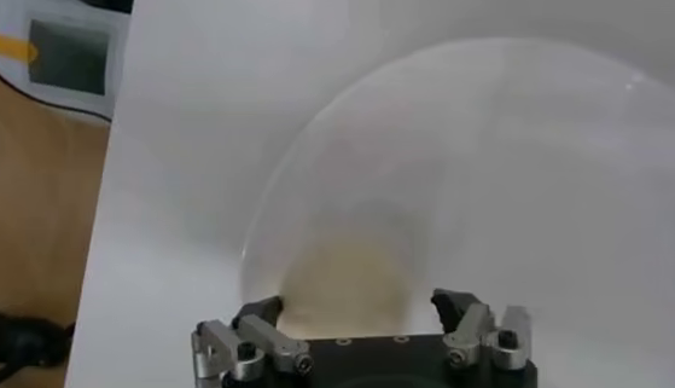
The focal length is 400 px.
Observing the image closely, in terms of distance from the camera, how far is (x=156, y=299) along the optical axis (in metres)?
0.26

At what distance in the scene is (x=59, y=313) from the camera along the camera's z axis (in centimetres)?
101.1

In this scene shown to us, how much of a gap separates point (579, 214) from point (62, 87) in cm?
91.2

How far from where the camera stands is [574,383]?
249 millimetres

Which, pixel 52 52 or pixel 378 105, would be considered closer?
pixel 378 105

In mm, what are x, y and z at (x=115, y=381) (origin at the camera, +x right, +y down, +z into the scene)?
(-149, 125, 259)

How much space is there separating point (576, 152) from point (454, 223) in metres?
0.09

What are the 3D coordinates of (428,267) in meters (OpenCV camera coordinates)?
(0.058, 0.048, 0.255)

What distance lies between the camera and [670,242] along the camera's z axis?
0.25 metres

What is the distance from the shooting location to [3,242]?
101.5 centimetres

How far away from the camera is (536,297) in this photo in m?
0.25

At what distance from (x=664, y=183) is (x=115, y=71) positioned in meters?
0.87

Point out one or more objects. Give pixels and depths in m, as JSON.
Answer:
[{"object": "plate", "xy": [529, 162], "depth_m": 0.251}]

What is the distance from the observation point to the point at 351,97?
0.24 meters

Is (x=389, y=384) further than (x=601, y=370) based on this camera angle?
No

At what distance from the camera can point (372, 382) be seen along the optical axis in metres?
0.14

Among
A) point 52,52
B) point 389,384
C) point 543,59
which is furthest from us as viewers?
point 52,52

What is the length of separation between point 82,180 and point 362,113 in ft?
3.34
